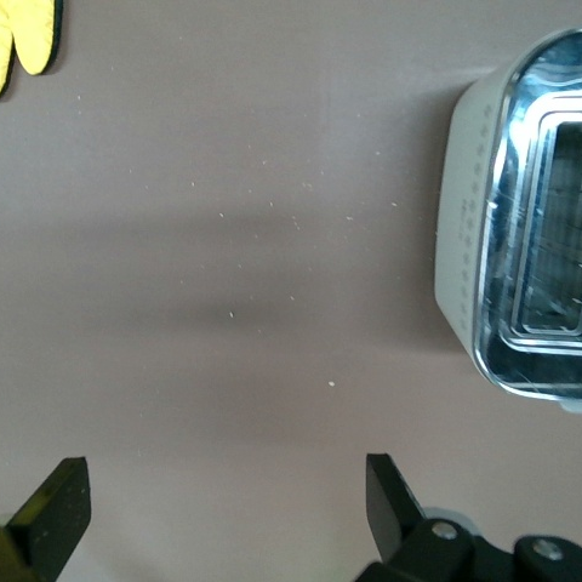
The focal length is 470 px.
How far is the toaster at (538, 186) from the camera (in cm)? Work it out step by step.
Real size ≈ 23.8 cm
Edges: (538, 40), (538, 398)
Size in pixels = 398 - 40 = 358 px
Depth = focal length × real size / size in pixels = 470 × 23.8 / 358 = 31.2 cm
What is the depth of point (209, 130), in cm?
50.2
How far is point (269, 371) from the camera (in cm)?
56.3
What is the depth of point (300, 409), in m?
0.569
